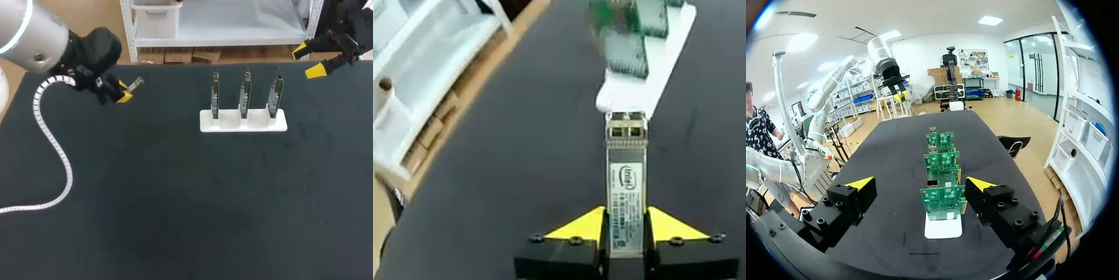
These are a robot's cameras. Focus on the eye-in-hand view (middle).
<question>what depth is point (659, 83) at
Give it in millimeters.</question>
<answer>367 millimeters</answer>
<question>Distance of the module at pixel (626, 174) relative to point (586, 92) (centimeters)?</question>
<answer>32.1 centimeters</answer>
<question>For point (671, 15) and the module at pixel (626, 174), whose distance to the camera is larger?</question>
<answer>point (671, 15)</answer>
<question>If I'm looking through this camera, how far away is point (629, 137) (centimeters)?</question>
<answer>9.7 centimeters</answer>
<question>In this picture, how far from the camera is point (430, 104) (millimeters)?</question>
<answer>1542 millimeters</answer>
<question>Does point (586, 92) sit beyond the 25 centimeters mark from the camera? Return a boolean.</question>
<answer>true</answer>
